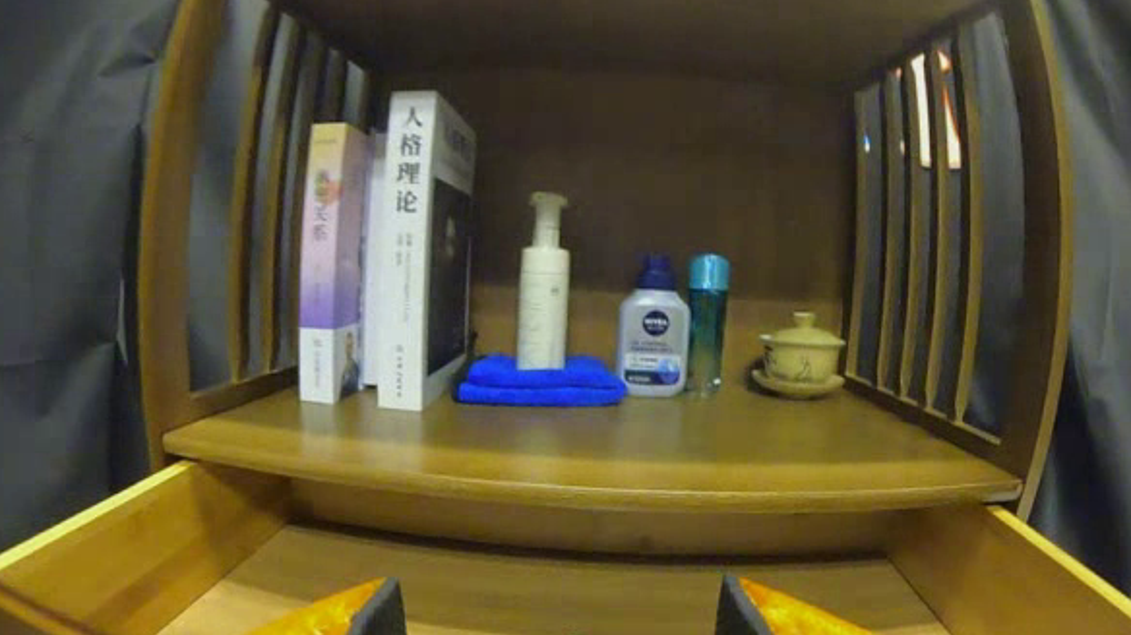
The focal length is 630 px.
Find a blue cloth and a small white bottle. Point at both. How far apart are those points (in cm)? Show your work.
Blue cloth: at (583, 384), depth ≈ 50.7 cm
Small white bottle: at (539, 258), depth ≈ 55.5 cm
Difference across the image ≈ 12.9 cm
Depth difference = 55.5 - 50.7 = 4.8 cm
Total distance = √(difference across the image² + depth difference²) = √(12.9² + 4.8²) = 13.8 cm
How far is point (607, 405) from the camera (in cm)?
51.0
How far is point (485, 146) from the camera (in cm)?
65.5
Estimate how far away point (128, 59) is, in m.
0.740
